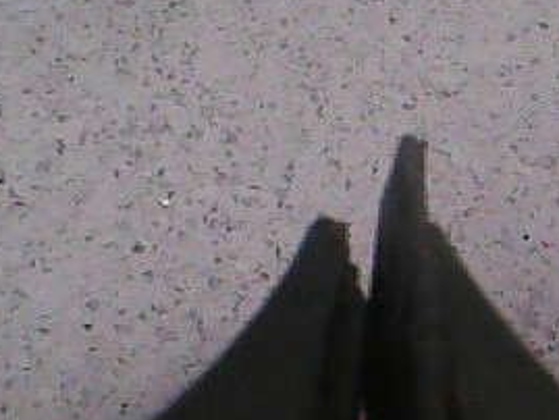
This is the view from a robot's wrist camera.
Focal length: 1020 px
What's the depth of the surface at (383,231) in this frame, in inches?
approx. 5.1 in

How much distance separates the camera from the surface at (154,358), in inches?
approx. 10.1 in

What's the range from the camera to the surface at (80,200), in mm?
approx. 271 mm

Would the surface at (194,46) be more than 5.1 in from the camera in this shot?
yes

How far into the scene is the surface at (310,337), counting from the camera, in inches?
approx. 3.7 in

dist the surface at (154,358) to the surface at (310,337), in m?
approx. 0.166 m

